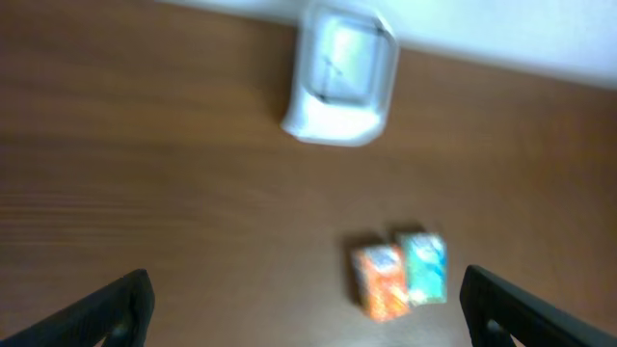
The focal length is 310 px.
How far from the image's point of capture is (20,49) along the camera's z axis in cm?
28.2

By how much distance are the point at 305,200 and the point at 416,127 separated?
185mm

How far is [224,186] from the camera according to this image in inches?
13.11

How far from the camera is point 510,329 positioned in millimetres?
74

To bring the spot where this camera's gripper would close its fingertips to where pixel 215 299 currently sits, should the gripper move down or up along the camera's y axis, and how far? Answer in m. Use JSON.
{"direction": "down", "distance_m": 0.095}

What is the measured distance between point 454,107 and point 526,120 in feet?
0.477

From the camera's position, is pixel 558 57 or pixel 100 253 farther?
pixel 558 57

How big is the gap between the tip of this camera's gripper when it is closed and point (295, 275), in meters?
0.268

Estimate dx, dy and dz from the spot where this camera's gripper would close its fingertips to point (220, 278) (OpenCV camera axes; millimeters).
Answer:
(-92, 74, 230)

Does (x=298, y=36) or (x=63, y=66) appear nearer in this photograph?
(x=63, y=66)

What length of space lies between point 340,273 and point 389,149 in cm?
16.6

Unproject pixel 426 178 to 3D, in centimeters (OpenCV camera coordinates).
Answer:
(15.6, 0.6, 41.9)

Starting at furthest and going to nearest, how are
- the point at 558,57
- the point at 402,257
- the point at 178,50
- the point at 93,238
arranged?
the point at 558,57
the point at 402,257
the point at 178,50
the point at 93,238

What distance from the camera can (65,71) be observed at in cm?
29.2

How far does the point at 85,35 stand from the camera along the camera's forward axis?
0.300m

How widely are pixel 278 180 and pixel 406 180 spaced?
0.561 feet

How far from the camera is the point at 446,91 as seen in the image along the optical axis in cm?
44.2

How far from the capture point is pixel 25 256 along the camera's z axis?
27.2 centimetres

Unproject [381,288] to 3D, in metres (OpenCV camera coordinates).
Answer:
(0.080, 0.128, 0.350)

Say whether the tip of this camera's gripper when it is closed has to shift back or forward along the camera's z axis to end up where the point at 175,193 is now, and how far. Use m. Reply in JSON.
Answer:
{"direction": "forward", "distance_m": 0.222}

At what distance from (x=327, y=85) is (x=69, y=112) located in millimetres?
245

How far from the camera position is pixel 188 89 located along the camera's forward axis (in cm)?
32.8

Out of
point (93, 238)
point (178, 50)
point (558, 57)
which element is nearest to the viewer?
point (93, 238)

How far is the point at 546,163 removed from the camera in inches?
19.64

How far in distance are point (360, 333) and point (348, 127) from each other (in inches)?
9.55

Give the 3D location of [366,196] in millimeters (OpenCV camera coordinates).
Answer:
(70, 27, 388)
